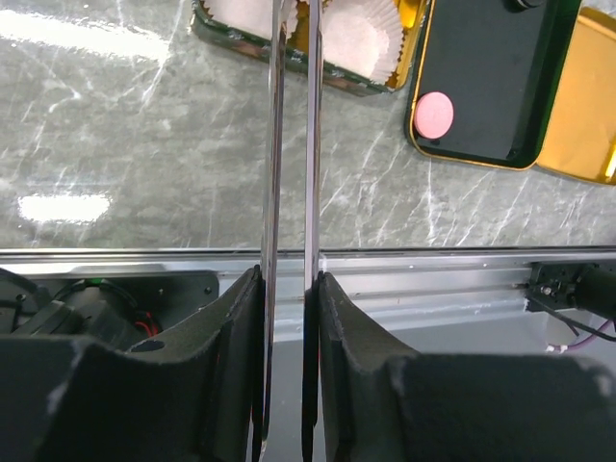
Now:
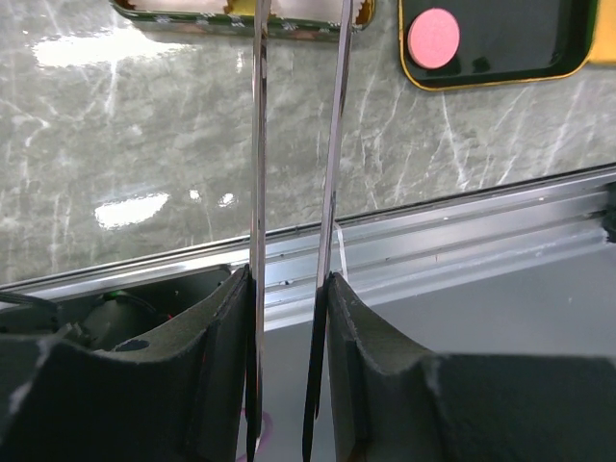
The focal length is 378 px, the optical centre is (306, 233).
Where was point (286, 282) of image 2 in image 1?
hidden
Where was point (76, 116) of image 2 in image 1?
[111, 97]
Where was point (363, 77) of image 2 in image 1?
[373, 131]
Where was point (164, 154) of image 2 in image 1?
[186, 153]
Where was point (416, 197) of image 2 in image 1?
[393, 243]
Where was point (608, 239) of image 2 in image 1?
[527, 307]
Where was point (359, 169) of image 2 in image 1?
[353, 208]
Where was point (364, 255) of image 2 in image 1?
hidden
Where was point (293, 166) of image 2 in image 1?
[298, 193]
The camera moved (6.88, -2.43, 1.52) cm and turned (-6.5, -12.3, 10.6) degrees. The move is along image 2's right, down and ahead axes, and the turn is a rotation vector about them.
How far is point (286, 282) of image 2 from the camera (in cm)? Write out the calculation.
Same point in image 1: hidden, so can't triangulate
Estimated depth ≈ 35.9 cm
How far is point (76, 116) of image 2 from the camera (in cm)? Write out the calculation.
Same point in image 1: (111, 97)
Lens distortion: small
Without the rotation = (111, 97) rotated by (6.5, 12.3, -10.6) degrees = (175, 91)
Parallax in x = 175 - 76 = 99 px
Pixels from centre = 175 - 306 = -131 px
Depth = (focal length × move right - pixels from centre × move ahead) / parallax = (378 × 6.88 - (-131) × 1.52) / 99 = (2600.64 - (-199.12)) / 99 = 2799.76 / 99 = 28.3 cm
